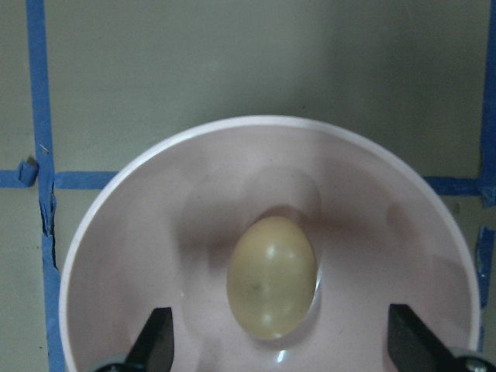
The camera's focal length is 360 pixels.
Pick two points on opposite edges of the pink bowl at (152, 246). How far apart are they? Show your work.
Actual size ~ 13.9 cm
Edges: (71, 244), (464, 244)
Apparent size = 464 - 71 = 393 px
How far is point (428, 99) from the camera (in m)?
0.18
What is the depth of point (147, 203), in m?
0.16
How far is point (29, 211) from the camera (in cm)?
19.7
